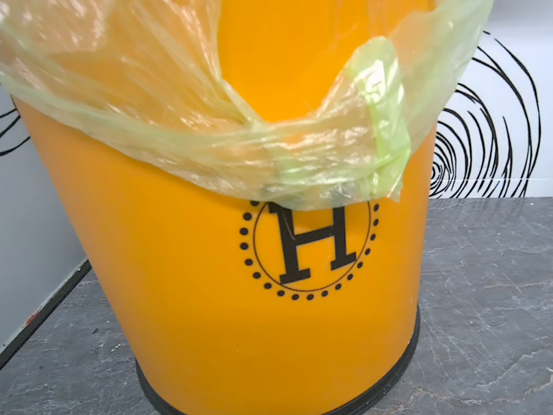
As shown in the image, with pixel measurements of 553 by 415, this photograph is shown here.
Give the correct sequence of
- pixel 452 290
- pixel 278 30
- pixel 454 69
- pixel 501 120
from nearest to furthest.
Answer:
pixel 278 30, pixel 454 69, pixel 452 290, pixel 501 120

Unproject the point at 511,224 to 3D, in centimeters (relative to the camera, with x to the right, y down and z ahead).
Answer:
(27.3, 1.7, 37.3)

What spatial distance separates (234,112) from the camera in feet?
0.40

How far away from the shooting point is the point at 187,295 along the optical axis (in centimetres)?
16.7

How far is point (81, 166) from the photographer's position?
14.9 centimetres

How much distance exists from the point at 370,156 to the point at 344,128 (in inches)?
0.49

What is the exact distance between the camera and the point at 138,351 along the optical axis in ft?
0.71

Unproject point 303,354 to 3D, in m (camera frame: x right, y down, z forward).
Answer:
(0.014, 0.073, 0.184)

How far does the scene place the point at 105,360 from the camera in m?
0.29

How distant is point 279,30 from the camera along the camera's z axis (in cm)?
11.6

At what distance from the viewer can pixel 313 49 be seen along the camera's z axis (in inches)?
4.70

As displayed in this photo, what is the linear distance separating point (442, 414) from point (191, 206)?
0.642 ft

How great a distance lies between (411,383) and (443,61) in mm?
195

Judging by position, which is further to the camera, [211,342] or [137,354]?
[137,354]

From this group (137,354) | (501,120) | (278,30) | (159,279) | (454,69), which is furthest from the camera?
(501,120)

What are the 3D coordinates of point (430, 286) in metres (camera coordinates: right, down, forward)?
(0.142, 0.068, 0.307)

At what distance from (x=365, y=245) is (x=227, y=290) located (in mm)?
66

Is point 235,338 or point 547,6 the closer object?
point 235,338

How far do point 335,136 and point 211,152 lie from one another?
1.61 inches

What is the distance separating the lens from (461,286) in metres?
0.30

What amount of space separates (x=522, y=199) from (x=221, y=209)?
43.7cm

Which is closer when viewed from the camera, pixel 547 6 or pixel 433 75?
pixel 433 75

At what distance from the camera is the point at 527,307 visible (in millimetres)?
266
